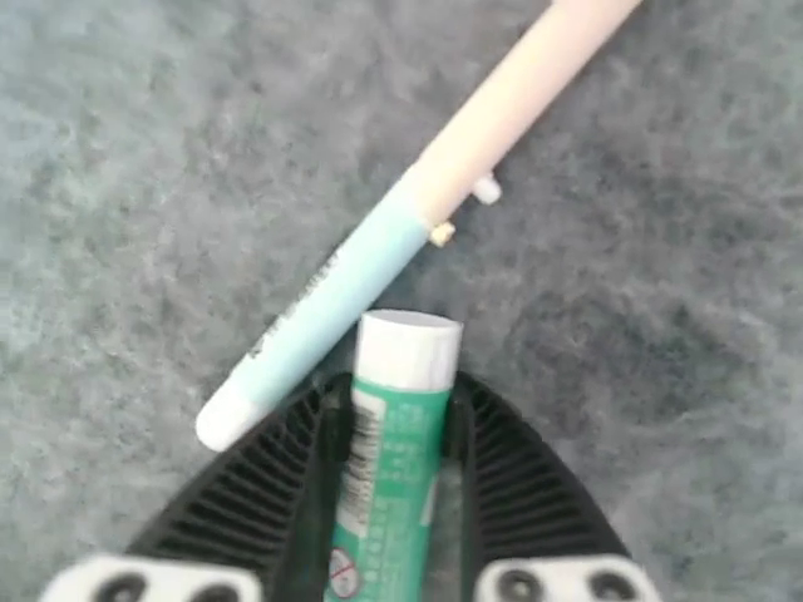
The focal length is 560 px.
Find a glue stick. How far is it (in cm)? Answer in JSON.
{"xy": [405, 363], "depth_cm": 10.8}
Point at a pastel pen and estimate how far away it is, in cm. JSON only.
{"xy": [453, 169], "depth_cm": 11.1}
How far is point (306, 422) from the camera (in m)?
0.11
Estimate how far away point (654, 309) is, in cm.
12.2
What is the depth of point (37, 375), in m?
0.13
